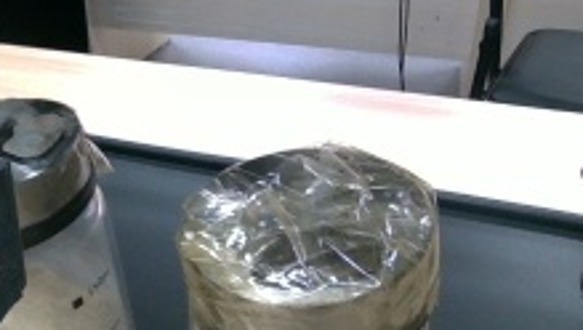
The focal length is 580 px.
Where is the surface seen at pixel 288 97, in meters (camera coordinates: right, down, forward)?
(-0.003, -0.060, 0.515)

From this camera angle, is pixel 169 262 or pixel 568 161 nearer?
pixel 169 262

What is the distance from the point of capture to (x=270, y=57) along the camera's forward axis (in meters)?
1.765

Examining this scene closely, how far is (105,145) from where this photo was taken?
422 millimetres

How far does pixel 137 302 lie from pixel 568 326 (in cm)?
20.7

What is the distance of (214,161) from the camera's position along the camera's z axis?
0.405 meters

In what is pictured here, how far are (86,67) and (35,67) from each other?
54 mm

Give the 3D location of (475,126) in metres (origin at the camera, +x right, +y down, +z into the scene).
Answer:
(0.145, -0.031, 0.471)

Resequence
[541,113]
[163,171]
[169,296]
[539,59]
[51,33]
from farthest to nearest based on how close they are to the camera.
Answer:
1. [51,33]
2. [539,59]
3. [541,113]
4. [163,171]
5. [169,296]

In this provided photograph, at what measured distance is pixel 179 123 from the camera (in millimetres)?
469

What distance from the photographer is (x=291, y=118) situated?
1.571 feet

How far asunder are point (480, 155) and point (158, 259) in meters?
0.244

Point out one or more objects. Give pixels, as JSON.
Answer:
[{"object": "wrap-sealed spice jar", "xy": [304, 286]}]

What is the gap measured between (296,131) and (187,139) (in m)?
0.085

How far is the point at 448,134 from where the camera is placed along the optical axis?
0.458m

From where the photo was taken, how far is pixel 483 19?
1619 mm

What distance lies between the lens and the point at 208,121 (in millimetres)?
472

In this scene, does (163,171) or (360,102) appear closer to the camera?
(163,171)
